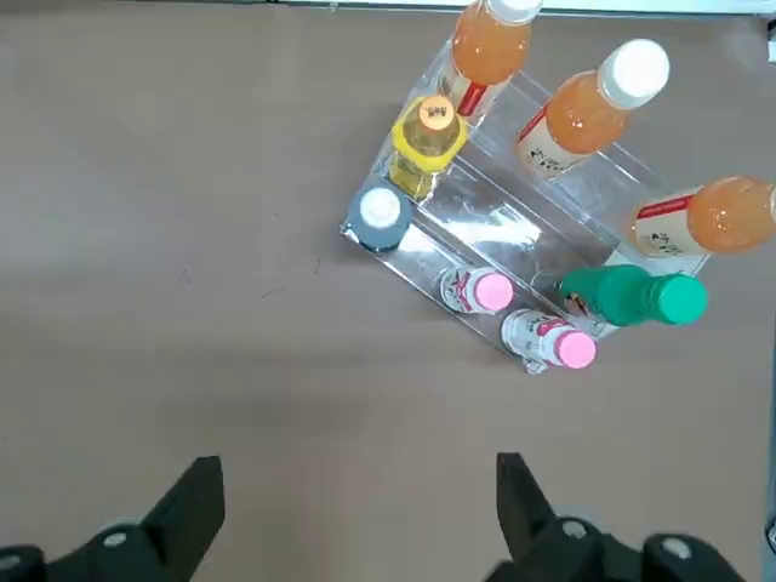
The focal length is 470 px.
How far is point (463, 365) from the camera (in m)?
0.695
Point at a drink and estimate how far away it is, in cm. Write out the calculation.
Pixel: (583, 118)
Edge pixels: (565, 81), (622, 132)
Size in the image = sqrt((622 - 565)^2 + (132 - 81)^2) = 76 px
Real size: about 6.0 cm
Depth = focal length * real size / size in the image = 470 * 6.0 / 76 = 37.1 cm
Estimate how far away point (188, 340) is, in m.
0.686
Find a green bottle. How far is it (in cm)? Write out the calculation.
Pixel: (623, 296)
Edge pixels: (633, 266), (633, 324)
Size in the image = 324 - 266 = 58 px
Real size: about 5.9 cm
Depth = focal length * real size / size in the image = 470 * 5.9 / 58 = 47.8 cm
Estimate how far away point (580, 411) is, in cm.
70.0
